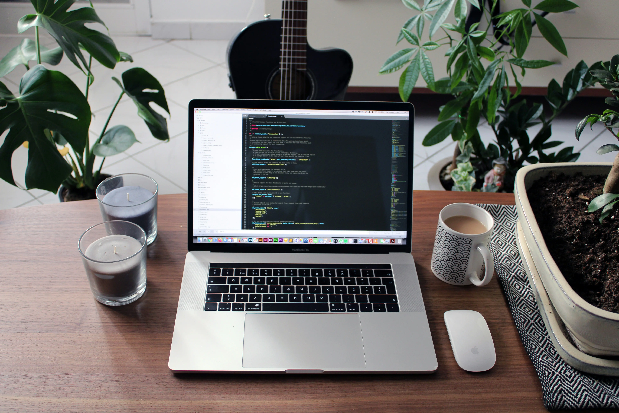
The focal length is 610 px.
I need to know: is the white mouse over 0.4 m from the camera?
A. Yes
B. No
Answer: A
How far is the gray candle @ [130, 201] from me, looking through this camera?
A. 1.594 m
B. 0.930 m
Answer: B
At what distance from the camera does pixel [66, 344] appear?
A. 1.250 m
B. 0.792 m
Answer: B
